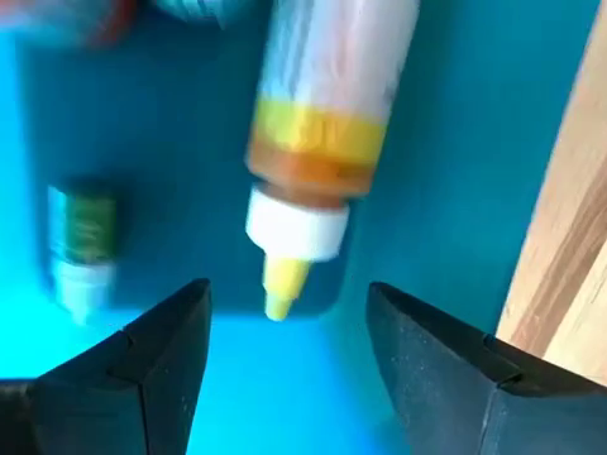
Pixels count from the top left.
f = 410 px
Query: Counting items across the picture from one side, which side, right or left, should you count from for the green vial seen at (x=84, y=242) to be counted after the orange bottle seen at (x=331, y=120)?
Result: right
Query: Using the usual image convention with the origin at the top-left corner, which has a greater row index: the green vial seen at (x=84, y=242) or the orange bottle seen at (x=331, y=120)?
Result: the green vial
Query: Rotate the picture 270 degrees clockwise. Does the orange bottle seen at (x=331, y=120) end up below or above the green vial seen at (x=84, y=242)?
Result: above
